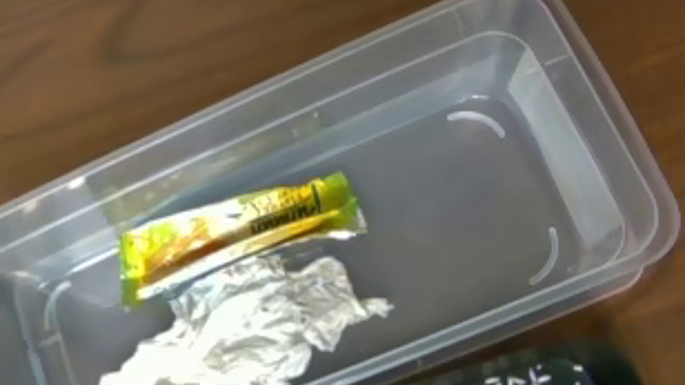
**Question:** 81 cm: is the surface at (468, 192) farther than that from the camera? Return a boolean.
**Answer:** False

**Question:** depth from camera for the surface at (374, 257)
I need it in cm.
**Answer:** 39.6

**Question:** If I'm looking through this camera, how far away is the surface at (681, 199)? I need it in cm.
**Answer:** 40.0

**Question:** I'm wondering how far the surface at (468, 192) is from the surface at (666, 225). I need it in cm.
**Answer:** 12.2

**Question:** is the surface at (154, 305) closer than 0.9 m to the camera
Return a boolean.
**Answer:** True

